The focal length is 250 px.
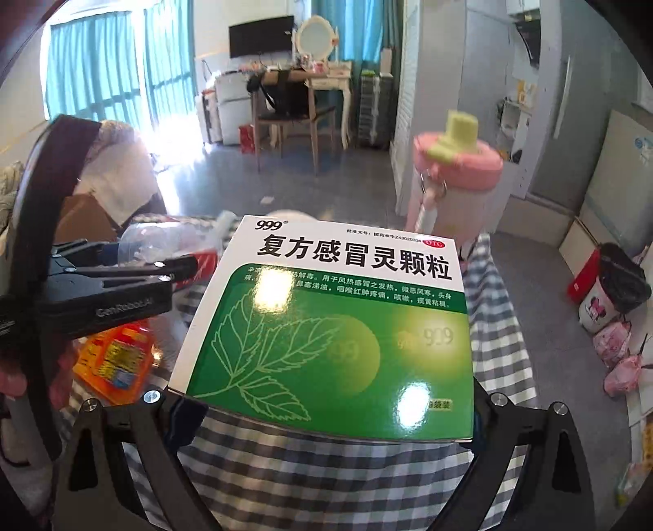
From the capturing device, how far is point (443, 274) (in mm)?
85

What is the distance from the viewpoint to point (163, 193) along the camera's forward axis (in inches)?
63.72

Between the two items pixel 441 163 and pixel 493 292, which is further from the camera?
pixel 493 292

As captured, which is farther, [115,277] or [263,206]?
[263,206]

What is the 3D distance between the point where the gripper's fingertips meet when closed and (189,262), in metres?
0.121

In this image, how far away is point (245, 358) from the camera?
6.7 centimetres

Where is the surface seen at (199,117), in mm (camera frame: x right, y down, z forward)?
(-1343, -1677, 2056)

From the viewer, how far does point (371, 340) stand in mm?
71

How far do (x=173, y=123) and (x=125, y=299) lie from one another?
3.708 meters

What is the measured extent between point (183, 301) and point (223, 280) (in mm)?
192

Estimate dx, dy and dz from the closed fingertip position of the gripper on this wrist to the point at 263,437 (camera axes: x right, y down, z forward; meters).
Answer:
(-0.045, 0.080, 0.020)

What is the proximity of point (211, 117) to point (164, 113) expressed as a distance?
1211 millimetres

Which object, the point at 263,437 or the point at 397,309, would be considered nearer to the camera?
the point at 397,309

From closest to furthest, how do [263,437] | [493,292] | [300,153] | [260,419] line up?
[260,419], [263,437], [493,292], [300,153]

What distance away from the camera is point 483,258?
261 mm

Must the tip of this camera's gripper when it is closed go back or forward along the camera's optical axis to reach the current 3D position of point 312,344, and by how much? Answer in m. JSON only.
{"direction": "back", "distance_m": 0.059}

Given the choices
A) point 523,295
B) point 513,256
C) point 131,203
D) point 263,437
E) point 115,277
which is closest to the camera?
point 115,277

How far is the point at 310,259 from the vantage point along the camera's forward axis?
0.088 metres

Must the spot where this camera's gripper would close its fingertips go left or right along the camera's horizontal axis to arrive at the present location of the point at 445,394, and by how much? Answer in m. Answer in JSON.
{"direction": "right", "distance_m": 0.033}

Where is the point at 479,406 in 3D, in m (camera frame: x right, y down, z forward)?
(0.049, 0.042, 0.062)

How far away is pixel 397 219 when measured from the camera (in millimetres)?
1274

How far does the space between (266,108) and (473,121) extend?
1.837 meters

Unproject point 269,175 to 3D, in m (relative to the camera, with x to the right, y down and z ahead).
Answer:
(-0.398, -0.698, 1.662)

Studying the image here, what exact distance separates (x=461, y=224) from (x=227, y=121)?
8.778ft

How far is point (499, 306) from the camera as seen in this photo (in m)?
0.205

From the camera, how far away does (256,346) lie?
0.070 metres

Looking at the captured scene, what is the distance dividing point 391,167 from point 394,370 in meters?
2.015
